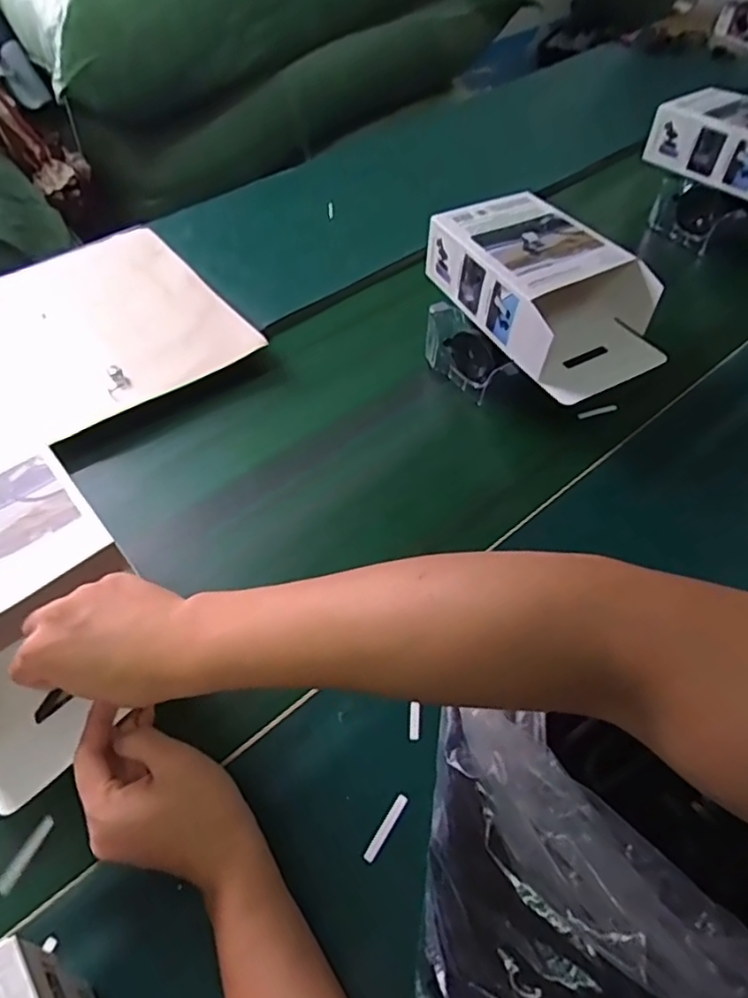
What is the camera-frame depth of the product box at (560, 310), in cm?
66.1
